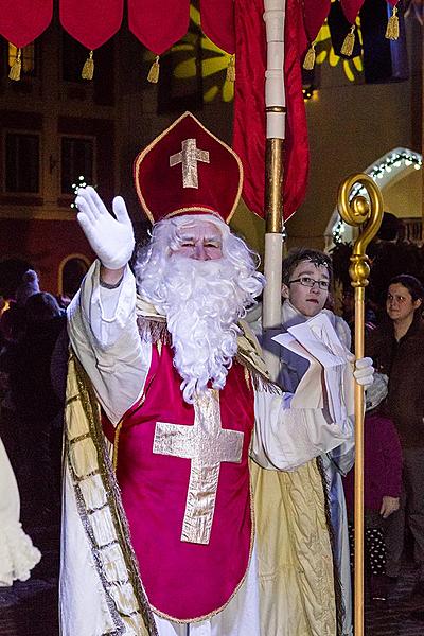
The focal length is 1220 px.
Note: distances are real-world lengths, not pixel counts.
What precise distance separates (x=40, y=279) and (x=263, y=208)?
2079cm

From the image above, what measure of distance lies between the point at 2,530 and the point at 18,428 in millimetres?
6691

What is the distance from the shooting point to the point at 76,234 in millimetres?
25938

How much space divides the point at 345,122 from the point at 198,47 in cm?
464

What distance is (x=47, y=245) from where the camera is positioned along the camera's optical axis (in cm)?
2584

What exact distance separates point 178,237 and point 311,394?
76 cm

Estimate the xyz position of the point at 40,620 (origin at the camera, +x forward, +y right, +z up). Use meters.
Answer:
(6.55, -0.92, -1.63)

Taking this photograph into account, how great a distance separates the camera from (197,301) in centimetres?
428

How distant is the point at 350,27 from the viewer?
19.0ft

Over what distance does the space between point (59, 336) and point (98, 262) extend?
146 inches

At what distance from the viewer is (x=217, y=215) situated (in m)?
4.53

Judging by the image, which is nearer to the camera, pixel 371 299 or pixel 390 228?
pixel 371 299

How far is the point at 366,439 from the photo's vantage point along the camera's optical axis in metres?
6.55

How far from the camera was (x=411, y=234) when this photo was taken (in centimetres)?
1573

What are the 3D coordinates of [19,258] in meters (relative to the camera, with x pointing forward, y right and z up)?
(25.89, -4.09, 1.27)

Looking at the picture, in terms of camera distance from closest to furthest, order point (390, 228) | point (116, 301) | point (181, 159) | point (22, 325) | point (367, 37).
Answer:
point (116, 301) < point (181, 159) < point (22, 325) < point (390, 228) < point (367, 37)

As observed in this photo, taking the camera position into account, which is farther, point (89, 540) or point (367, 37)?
point (367, 37)

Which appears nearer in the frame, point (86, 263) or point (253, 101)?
point (253, 101)

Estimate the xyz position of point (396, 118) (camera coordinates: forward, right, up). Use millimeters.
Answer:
(16781, 2552, 2756)

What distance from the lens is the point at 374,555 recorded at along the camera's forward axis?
22.4 ft

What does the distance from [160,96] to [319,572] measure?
19.3 metres

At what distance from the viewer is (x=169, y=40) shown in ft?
16.7

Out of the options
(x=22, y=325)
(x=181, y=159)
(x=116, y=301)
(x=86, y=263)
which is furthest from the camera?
(x=86, y=263)
